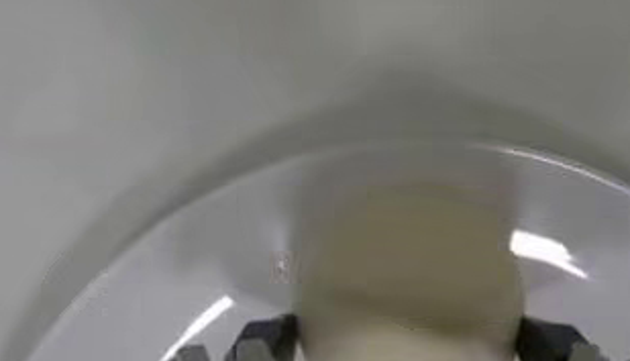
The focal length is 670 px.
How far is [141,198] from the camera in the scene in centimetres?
25.6

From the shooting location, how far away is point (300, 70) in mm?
261

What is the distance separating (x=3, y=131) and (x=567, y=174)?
20.8cm

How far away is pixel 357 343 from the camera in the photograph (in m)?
0.223

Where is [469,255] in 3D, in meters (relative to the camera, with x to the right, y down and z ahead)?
(0.053, 0.026, 0.225)

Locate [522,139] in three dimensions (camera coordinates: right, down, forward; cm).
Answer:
(8.3, -1.6, 25.8)

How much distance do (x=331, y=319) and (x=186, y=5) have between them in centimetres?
13.3

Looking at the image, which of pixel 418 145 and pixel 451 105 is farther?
pixel 451 105

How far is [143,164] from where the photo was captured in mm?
258

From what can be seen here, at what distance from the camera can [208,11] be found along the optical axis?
264mm

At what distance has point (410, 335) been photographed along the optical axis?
220mm

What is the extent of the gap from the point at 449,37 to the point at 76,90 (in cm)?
14.6

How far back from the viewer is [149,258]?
231mm

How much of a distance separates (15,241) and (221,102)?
9.1 centimetres

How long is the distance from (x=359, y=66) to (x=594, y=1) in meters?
0.101

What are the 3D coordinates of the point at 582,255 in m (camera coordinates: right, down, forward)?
(0.098, 0.028, 0.237)

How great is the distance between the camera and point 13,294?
253 millimetres

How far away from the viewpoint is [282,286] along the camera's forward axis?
0.792 ft

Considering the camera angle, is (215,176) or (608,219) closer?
(608,219)

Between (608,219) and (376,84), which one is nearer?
(608,219)

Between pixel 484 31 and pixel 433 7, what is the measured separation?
0.023 metres
